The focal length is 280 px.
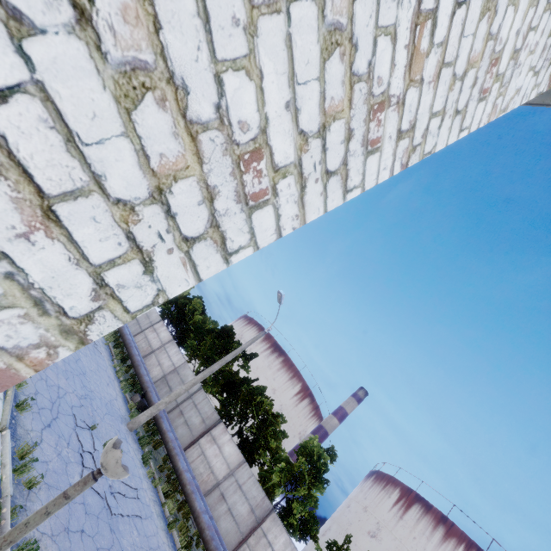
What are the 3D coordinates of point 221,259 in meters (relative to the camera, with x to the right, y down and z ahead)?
(-0.40, -0.12, 2.04)

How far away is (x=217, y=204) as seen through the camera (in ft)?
5.90

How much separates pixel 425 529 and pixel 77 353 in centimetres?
7939

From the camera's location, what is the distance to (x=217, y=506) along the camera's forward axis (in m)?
14.9

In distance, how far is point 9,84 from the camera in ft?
3.39

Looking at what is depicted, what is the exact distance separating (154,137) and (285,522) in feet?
69.0

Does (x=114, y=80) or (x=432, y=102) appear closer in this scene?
(x=114, y=80)

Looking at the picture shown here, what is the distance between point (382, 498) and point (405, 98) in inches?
3576

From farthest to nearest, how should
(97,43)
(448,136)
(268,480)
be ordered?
(268,480), (448,136), (97,43)

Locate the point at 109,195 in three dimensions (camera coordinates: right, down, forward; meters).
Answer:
(-0.85, -0.41, 1.41)

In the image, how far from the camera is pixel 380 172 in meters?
2.73

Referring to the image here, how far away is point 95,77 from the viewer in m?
1.17

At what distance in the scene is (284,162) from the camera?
6.45 ft

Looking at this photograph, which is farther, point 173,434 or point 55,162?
point 173,434

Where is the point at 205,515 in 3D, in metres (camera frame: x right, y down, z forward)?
(-3.15, 10.77, 12.38)

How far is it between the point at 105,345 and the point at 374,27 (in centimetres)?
2171

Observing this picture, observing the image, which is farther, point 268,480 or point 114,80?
point 268,480

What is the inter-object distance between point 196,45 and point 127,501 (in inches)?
511

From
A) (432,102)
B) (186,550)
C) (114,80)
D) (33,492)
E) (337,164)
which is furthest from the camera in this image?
(186,550)

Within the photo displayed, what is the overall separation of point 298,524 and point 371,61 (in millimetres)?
20410

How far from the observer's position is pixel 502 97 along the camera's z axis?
3.57m

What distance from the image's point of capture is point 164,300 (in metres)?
1.90

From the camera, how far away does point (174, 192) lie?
1.59 m
